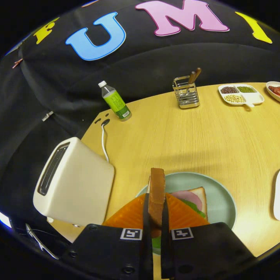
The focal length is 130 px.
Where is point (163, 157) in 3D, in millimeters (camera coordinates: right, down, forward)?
(57, 51, 306)

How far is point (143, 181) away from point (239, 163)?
0.718ft

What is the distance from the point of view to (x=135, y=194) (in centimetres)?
26.3

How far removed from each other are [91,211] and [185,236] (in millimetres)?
225

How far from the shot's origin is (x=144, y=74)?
552 millimetres

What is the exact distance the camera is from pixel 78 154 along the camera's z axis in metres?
0.23

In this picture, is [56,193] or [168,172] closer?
[56,193]

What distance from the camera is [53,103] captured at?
2.403 ft

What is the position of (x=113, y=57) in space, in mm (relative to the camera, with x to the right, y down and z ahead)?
(-147, -465, 492)

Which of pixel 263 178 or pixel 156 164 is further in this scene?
pixel 156 164

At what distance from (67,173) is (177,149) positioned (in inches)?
10.00

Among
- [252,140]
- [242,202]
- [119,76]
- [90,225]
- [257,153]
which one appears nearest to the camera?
[90,225]

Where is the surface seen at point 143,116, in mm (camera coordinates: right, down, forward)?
(13, -107, 506)

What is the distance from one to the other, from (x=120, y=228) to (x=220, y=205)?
0.618 ft

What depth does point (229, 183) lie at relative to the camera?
18.3 cm

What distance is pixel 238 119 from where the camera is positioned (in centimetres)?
27.7

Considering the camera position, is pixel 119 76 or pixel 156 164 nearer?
pixel 156 164

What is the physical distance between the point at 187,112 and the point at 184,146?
16.7 centimetres

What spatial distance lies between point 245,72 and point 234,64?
0.258 ft

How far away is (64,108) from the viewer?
0.79 metres

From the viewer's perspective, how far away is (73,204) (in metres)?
0.18

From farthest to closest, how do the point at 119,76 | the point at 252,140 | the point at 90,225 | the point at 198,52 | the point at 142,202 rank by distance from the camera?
1. the point at 119,76
2. the point at 198,52
3. the point at 252,140
4. the point at 142,202
5. the point at 90,225

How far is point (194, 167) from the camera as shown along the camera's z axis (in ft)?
0.81
